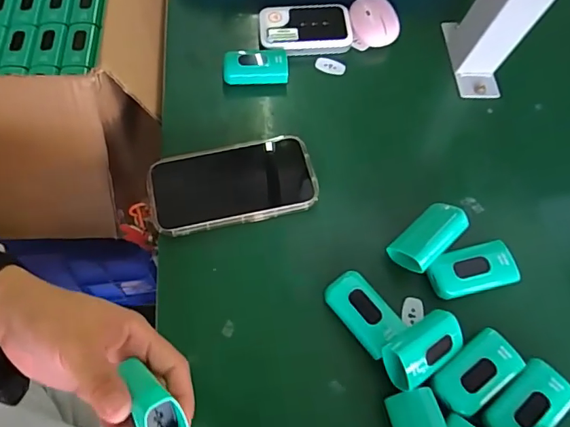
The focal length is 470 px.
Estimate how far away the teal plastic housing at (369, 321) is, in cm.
38.1
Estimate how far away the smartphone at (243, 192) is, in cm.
43.6
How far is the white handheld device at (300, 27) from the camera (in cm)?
51.5
